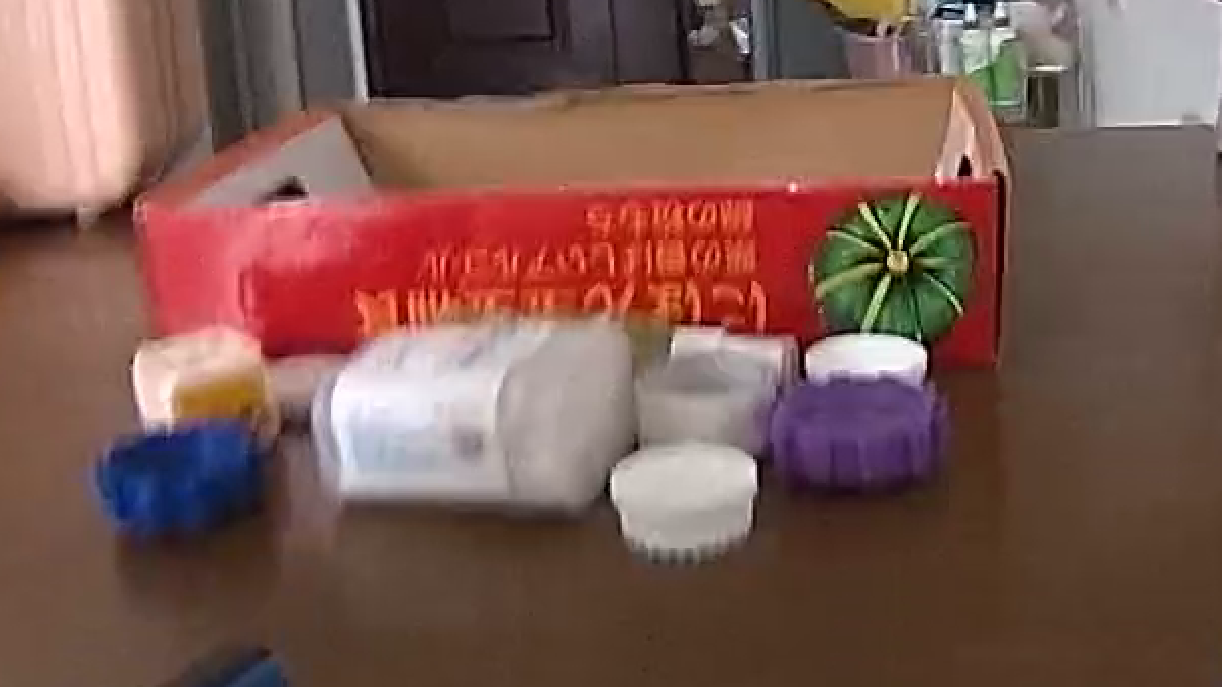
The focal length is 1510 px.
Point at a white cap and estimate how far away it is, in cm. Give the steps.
Pixel: (687, 500)
Endpoints: (611, 503), (756, 503)
Size in the image = 756 - 611 = 145 px
Real size ~ 3.9 cm
Depth = focal length * real size / size in the image = 1510 * 3.9 / 145 = 40.6 cm
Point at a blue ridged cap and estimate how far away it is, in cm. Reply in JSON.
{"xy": [182, 479], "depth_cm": 41.1}
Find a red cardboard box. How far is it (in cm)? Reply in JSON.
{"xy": [562, 265], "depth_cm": 51.8}
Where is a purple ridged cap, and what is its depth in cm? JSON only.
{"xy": [859, 433], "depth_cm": 42.2}
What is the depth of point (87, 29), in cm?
77.7
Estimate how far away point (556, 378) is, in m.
0.418
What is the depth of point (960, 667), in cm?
33.4
